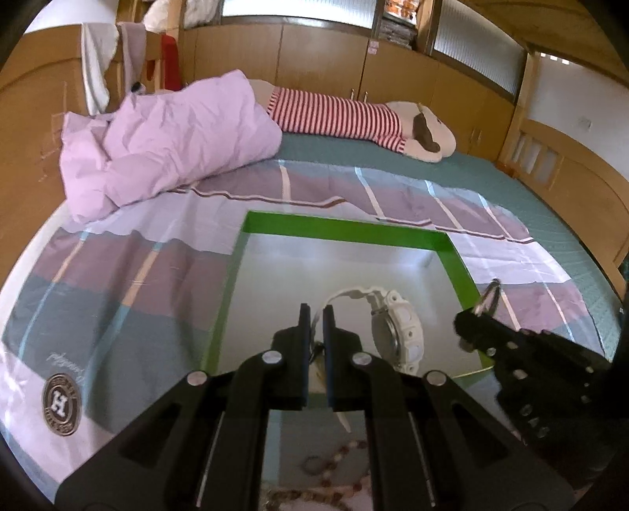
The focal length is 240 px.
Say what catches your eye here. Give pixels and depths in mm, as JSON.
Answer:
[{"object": "open green box", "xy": [346, 230], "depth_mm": 302}, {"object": "white watch", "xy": [397, 334], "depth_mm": 109}]

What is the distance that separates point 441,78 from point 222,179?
116.1 centimetres

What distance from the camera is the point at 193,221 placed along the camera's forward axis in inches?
14.20

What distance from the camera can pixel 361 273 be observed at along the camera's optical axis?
31.9cm

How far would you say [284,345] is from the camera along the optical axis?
0.298ft

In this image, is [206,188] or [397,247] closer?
[397,247]

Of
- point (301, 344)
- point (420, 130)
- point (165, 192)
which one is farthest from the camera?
point (420, 130)

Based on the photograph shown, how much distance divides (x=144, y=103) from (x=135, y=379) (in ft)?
1.738

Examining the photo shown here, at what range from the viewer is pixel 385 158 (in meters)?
0.730

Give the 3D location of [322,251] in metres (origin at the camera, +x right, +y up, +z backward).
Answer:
(0.010, -0.003, -0.316)

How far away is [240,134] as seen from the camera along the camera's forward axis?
1.555 feet

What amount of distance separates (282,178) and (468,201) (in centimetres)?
51.1

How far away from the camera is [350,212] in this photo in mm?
418

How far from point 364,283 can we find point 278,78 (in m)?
0.978

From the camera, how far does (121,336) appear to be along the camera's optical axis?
0.646 ft

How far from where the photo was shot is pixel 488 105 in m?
0.939

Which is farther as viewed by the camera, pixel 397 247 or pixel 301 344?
pixel 397 247

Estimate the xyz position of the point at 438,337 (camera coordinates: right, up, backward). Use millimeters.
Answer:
(151, -107, -253)
